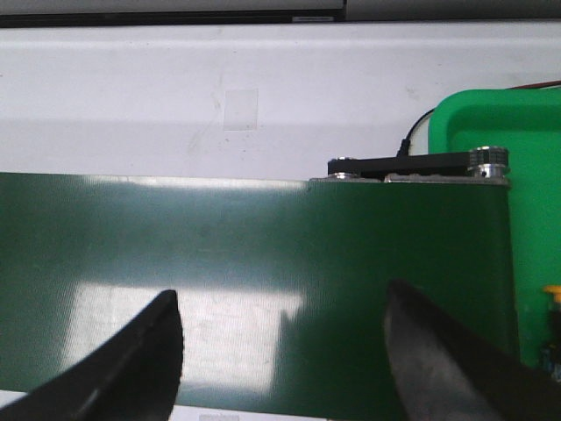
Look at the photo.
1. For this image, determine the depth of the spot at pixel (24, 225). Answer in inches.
11.8 inches
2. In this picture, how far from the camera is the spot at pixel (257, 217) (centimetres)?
28.3 centimetres
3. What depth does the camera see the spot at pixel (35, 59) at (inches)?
16.4 inches
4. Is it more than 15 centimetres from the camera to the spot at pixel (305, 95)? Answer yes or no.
Yes
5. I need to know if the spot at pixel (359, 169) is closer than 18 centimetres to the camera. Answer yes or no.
No
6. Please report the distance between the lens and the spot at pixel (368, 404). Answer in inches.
9.8 inches
